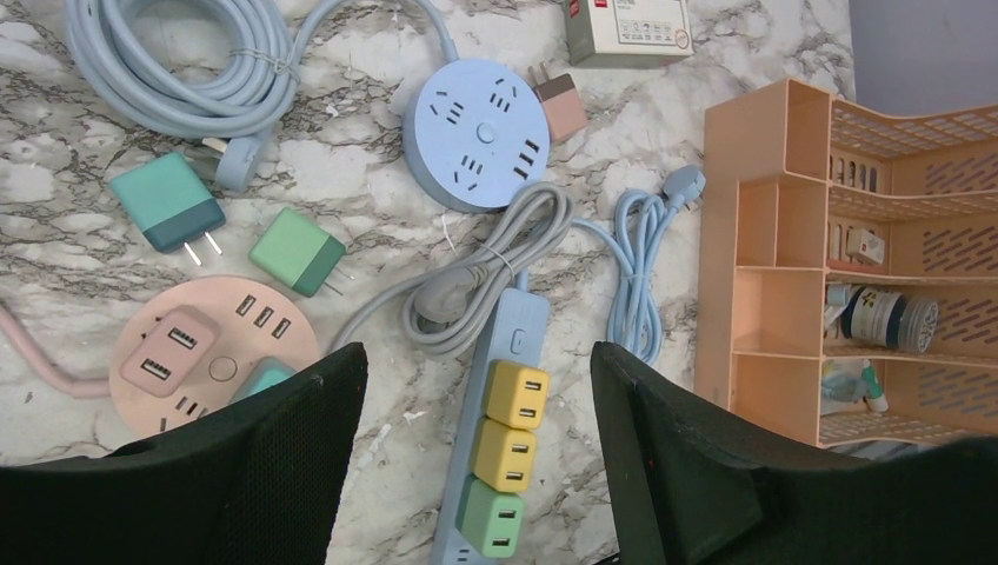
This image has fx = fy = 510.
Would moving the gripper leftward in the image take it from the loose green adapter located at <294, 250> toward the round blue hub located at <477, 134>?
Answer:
No
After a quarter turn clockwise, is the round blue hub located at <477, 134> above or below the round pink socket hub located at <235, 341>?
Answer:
Below
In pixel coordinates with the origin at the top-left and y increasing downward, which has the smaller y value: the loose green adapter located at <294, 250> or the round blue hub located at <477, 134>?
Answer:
The round blue hub
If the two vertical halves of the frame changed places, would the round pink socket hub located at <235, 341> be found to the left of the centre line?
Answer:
No
